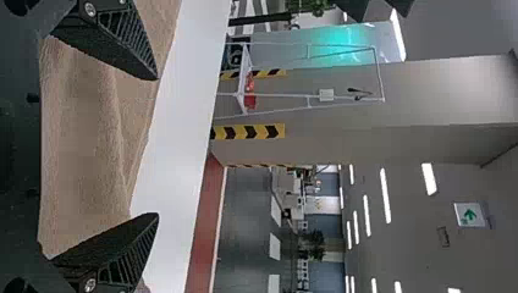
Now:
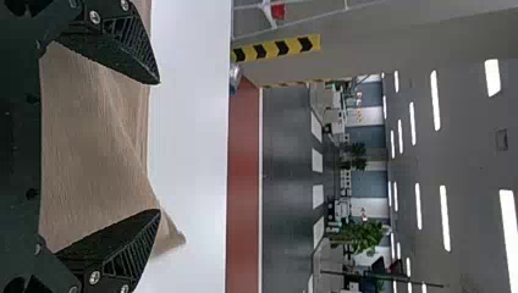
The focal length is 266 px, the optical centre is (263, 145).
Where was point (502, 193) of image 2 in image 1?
[451, 290]
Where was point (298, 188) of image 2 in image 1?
[253, 277]
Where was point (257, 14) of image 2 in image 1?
[231, 100]
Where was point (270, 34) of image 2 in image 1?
[241, 119]
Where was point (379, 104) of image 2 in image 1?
[336, 194]
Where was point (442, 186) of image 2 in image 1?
[397, 282]
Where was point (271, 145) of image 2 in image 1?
[230, 226]
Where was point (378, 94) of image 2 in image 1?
[335, 184]
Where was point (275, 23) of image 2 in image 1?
[246, 111]
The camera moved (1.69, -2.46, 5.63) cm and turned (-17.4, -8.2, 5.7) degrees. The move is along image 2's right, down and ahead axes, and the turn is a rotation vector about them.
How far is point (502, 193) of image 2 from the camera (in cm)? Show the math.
Match in image 1: (451, 290)
Lens distortion: small
Without the rotation = (451, 290) rotated by (17.4, 8.2, -5.7) degrees = (500, 188)
Disparity in y = 188 - 193 = -5 px, too small to triangulate
Depth ≈ 313.1 cm
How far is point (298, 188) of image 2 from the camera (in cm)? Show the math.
Match in image 1: (253, 277)
Lens distortion: small
Without the rotation = (253, 277) rotated by (17.4, 8.2, -5.7) degrees = (299, 186)
Disparity in y = 186 - 188 = -2 px, too small to triangulate
Depth ≈ 487.3 cm
